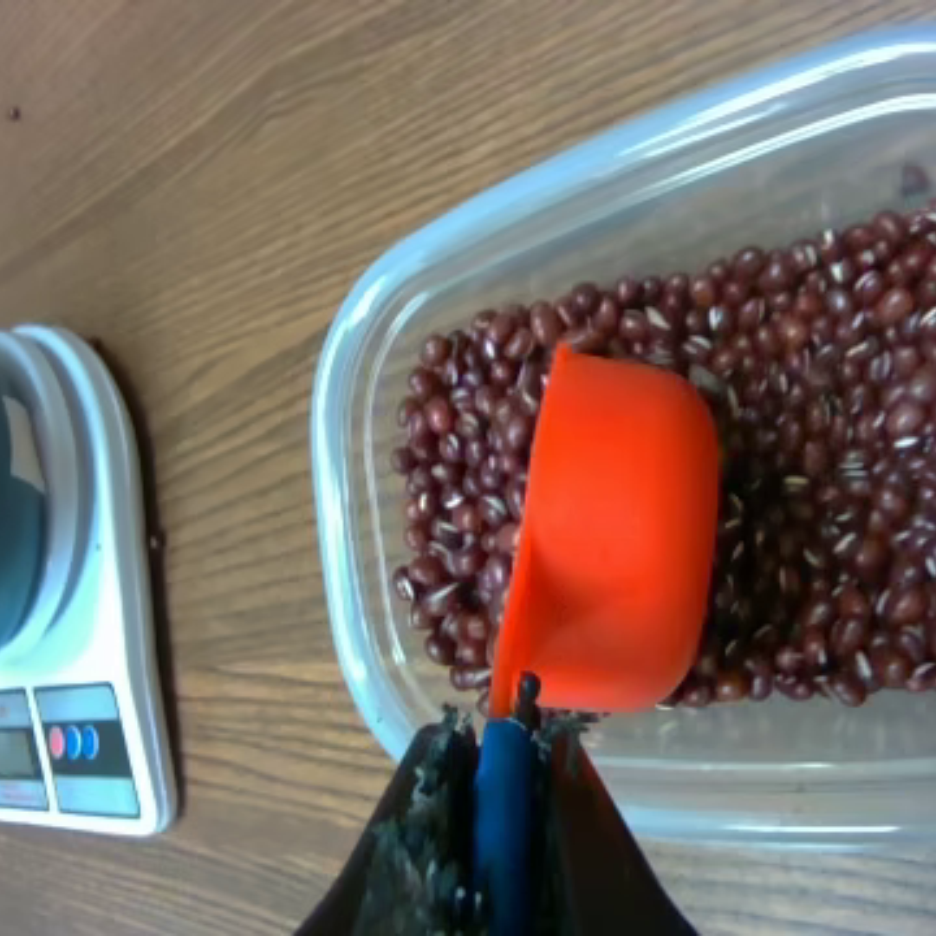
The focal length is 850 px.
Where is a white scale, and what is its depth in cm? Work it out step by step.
Position in the image: (58, 703)
Endpoints: (22, 329), (75, 828)
Span in pixels = √((75 - 22)² + (828 - 329)²) = 502 px
Real span ≈ 21.1 cm
Depth = focal length × real span / span in pixels = 850 × 21.1 / 502 = 35.7 cm
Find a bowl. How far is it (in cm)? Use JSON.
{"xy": [794, 152], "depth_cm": 13.8}
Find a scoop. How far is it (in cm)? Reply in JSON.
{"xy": [609, 588], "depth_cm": 12.7}
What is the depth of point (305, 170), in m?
0.302
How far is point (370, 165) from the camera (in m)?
0.282
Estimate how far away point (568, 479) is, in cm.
12.8
